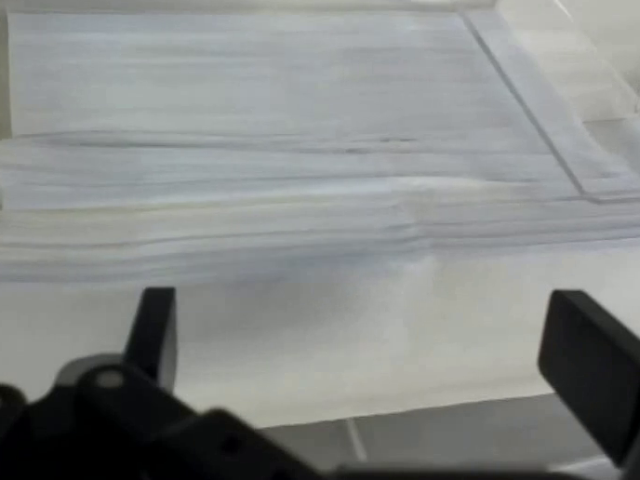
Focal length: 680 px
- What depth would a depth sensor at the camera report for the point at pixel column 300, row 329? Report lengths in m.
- around 0.208 m
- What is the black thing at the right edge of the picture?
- A gripper finger
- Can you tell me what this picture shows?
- A close view of pale, layered sheet-like material, with black gripper parts near the bottom corners and a grey surface below.
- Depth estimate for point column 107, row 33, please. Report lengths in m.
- around 0.269 m
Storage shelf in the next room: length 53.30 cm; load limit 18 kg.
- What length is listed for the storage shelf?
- 53.30 cm
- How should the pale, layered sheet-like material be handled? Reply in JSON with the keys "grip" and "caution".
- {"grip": "hold it gently but firmly by an edge, keeping the layers together", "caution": "avoid pulling hard or letting the layers slide and crease"}
